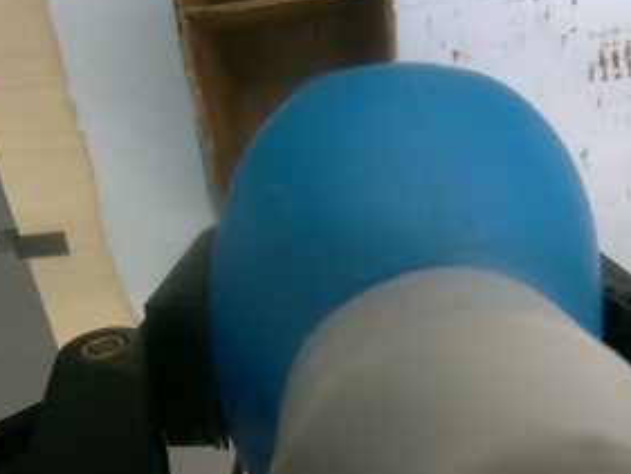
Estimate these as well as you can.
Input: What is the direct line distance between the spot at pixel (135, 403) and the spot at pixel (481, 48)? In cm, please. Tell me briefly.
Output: Around 39.3 cm.
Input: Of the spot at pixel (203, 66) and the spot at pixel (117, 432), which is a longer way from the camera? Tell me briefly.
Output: It would be the spot at pixel (203, 66).
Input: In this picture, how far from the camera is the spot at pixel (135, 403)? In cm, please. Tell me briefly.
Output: About 7.3 cm.
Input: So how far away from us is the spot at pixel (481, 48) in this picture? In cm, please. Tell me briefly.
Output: Estimated at 38.5 cm.
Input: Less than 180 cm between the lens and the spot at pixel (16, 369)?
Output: yes
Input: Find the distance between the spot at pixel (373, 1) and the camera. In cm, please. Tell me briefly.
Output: Looks like 24.4 cm.
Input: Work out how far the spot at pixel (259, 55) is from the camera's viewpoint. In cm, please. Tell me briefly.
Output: I'd estimate 38.0 cm.
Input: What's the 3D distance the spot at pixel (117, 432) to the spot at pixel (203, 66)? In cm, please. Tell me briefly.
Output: The distance is about 22.2 cm.
